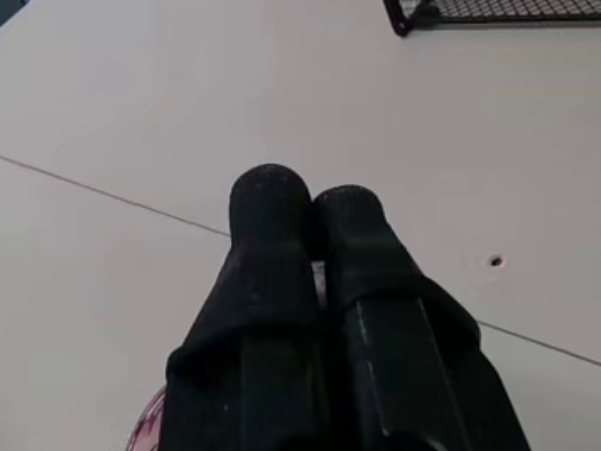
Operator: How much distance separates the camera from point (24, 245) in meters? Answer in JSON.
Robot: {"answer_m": 0.370}
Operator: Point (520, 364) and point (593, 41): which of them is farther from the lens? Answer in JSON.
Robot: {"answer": "point (593, 41)"}
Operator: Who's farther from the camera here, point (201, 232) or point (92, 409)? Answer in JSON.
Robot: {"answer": "point (201, 232)"}
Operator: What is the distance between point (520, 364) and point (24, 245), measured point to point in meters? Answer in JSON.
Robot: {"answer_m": 0.273}
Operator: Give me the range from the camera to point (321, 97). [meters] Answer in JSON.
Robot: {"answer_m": 0.352}
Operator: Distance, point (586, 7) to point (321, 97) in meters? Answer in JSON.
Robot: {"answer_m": 0.130}
